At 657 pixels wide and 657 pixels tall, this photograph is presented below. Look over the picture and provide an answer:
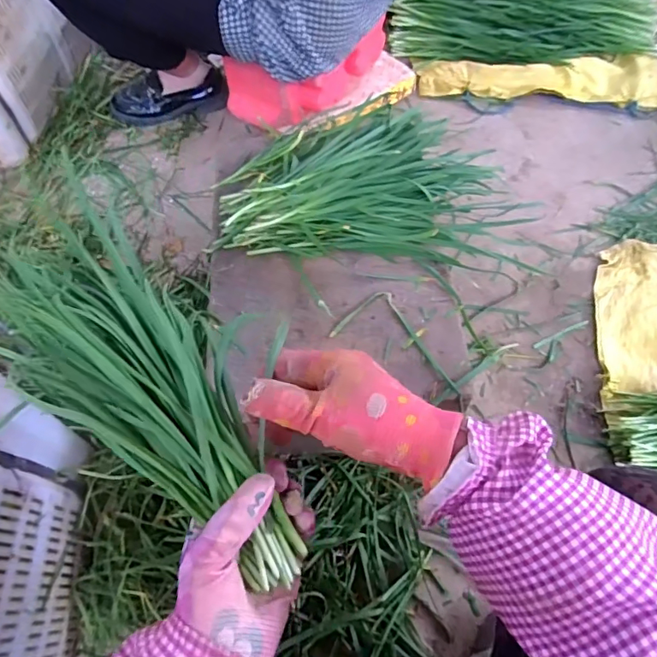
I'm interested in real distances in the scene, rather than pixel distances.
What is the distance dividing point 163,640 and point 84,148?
100.4cm

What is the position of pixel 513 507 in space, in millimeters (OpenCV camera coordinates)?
(102, 99, 267)

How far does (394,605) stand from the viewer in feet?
1.975

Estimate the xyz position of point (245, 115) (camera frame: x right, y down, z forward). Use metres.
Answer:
(-0.178, -0.453, 1.032)

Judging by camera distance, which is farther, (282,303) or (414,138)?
(414,138)

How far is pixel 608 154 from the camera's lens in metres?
0.969

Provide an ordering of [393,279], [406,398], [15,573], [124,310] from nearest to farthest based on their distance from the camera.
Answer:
[406,398]
[124,310]
[15,573]
[393,279]

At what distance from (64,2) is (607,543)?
910 millimetres

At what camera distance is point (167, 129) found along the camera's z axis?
3.426 ft

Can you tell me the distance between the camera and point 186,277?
2.802 ft

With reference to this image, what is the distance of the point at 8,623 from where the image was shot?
1.475 feet

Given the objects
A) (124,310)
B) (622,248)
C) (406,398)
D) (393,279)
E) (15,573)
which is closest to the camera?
(406,398)

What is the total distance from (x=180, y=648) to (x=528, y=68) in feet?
3.919

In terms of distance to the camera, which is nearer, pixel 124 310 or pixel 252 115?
pixel 124 310

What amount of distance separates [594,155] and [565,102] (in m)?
0.150

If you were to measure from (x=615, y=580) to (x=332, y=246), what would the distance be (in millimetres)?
445

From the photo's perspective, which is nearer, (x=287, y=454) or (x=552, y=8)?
(x=287, y=454)

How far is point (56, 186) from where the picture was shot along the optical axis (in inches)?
37.75

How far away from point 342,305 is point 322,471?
0.233 metres

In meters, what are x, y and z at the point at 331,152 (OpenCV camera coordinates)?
(0.004, -0.233, 0.642)

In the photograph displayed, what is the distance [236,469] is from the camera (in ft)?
1.012

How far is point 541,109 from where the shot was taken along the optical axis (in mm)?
1027

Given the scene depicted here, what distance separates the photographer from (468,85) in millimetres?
1051
